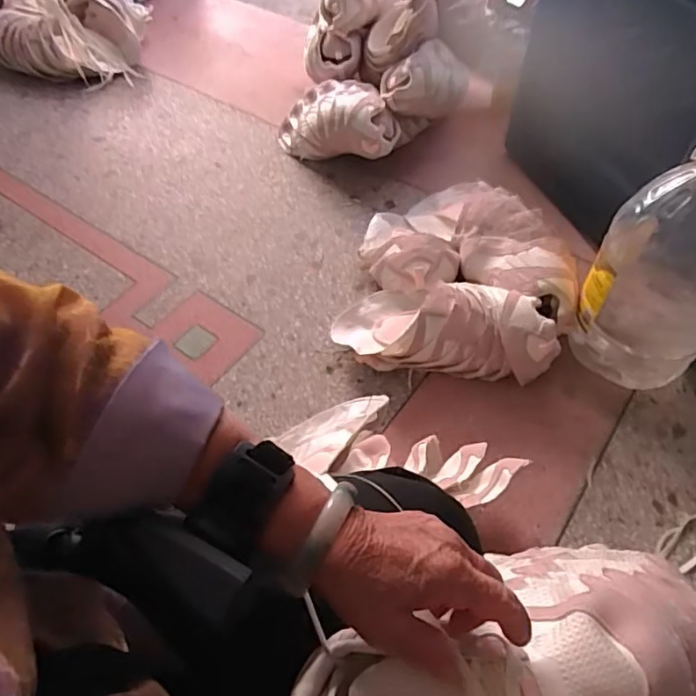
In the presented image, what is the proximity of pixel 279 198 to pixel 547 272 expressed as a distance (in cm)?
63.4

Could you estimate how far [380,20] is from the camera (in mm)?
1300

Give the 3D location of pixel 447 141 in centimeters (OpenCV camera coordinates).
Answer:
(25.9, -53.5, 143.8)

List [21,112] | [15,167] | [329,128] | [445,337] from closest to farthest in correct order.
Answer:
[445,337], [329,128], [15,167], [21,112]

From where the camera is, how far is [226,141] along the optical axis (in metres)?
1.41

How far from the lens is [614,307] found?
3.034 ft

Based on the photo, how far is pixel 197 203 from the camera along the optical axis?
1.27 metres

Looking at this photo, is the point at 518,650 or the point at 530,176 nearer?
the point at 518,650

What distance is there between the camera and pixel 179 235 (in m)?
1.21

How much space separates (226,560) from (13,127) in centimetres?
158.9

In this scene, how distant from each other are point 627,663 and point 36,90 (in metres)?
1.88

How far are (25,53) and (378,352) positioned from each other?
57.94 inches

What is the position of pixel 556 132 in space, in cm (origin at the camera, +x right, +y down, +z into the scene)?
(48.2, -49.8, 127.9)

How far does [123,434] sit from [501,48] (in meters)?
1.61

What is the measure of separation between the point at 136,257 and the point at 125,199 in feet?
0.61

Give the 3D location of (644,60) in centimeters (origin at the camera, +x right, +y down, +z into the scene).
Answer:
(54.5, -52.9, 101.8)

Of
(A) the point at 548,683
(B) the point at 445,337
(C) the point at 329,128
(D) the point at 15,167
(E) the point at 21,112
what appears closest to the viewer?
(A) the point at 548,683

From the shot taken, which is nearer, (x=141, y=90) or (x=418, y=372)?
(x=418, y=372)

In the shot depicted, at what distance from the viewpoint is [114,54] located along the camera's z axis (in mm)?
1618

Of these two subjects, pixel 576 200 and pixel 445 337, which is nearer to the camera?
pixel 445 337

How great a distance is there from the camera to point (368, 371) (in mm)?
983

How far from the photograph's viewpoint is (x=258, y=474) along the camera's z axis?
0.959 feet

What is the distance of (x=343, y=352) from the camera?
3.296 ft
